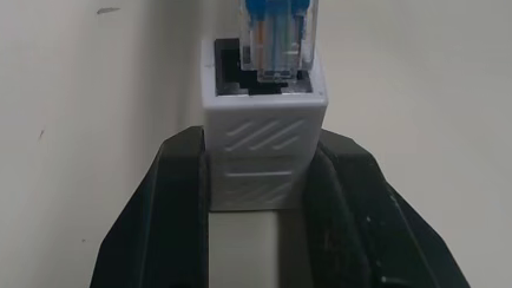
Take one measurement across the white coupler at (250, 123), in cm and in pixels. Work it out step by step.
True span ≈ 1.9 cm
Edge pixels: (204, 126), (322, 120)
Span in pixels = √((322 - 204)² + (126 - 120)²) = 118 px
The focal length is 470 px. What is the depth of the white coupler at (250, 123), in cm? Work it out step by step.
Distance from the camera = focal length · true span / span in pixels = 470 · 1.9 / 118 = 7.6 cm
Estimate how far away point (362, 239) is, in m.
0.062
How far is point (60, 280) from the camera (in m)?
0.089
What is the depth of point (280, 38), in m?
0.072
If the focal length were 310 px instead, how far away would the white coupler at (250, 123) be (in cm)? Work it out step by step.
Distance from the camera = focal length · true span / span in pixels = 310 · 1.9 / 118 = 5.0 cm
